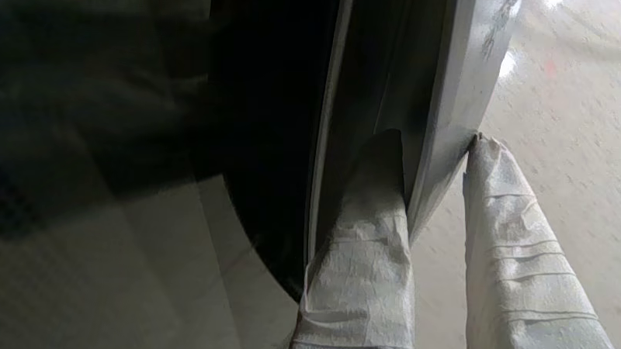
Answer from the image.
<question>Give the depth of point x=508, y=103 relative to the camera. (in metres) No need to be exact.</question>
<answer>The depth is 0.31 metres.</answer>
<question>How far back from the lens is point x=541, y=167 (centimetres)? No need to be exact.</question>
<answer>Roughly 29 centimetres.</answer>
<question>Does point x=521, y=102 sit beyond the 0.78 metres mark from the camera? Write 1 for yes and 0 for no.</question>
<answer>0</answer>
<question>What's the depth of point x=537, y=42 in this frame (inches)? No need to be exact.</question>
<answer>That's 14 inches.</answer>
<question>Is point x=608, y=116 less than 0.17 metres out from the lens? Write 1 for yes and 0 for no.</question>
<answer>0</answer>
